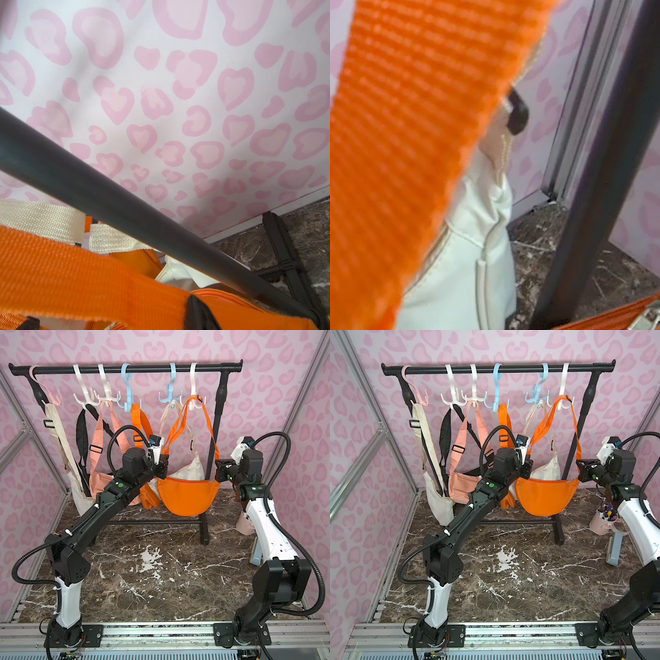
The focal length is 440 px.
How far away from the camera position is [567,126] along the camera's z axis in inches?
29.02

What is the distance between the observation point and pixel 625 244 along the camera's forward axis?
74.8 centimetres

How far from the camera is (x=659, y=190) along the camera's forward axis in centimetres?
72.3

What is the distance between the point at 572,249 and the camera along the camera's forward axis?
27.2cm

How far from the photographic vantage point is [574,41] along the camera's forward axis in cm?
64.3

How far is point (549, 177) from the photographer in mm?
793

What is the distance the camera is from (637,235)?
0.753m

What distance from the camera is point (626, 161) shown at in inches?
9.23

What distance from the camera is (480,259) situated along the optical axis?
273mm
